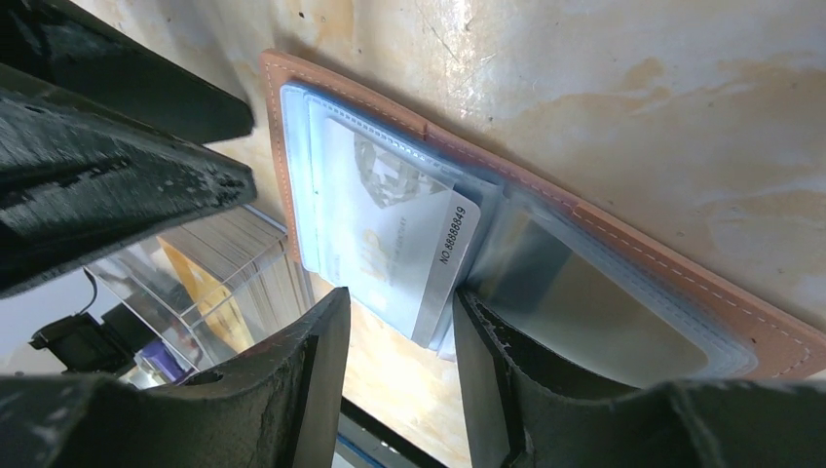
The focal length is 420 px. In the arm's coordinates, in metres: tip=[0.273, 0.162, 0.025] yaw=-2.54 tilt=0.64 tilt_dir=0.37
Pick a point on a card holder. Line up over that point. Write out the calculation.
Card holder: at (747, 340)
Where the gripper would land: (407, 289)
Error right in the picture ≈ 0.090 m
Error up in the picture ≈ 0.035 m (measured in the arm's xy plane; from this camera angle, the point appears below the landing spot)
Picture right, in the arm's axes = (cos(yaw), sin(yaw)) = (cos(-2.54), sin(-2.54)) = (-0.824, -0.566)
Picture up, in the arm's axes = (-sin(yaw), cos(yaw)) = (0.566, -0.824)
Move = error right × picture right + error up × picture up = 0.090 × (-0.824, -0.566) + 0.035 × (0.566, -0.824) = (-0.054, -0.080) m
Target = tip + move = (0.273, 0.162) + (-0.054, -0.080) = (0.219, 0.082) m
Length of the move = √((-0.054)² + (-0.080)²) = 0.097 m
Lined up already (within 0.02 m)? 0.097 ≥ 0.02, so no
